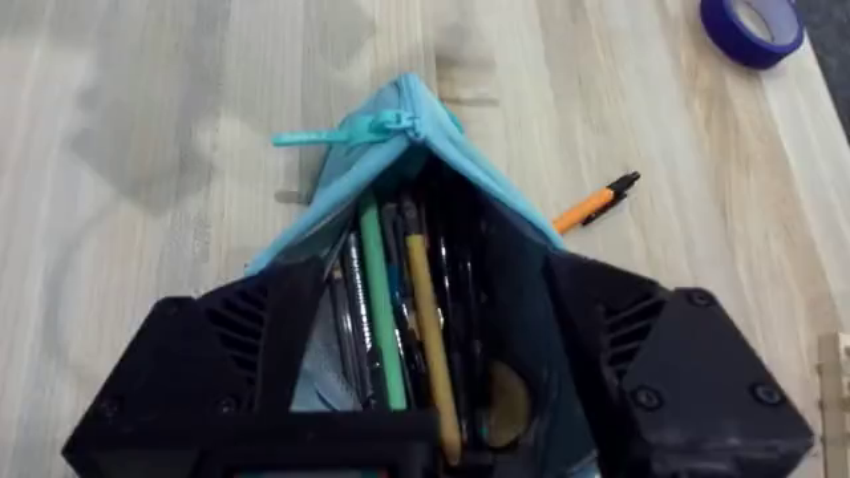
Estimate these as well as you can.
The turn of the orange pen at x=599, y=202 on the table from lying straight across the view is 36 degrees.
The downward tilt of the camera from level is 65 degrees.
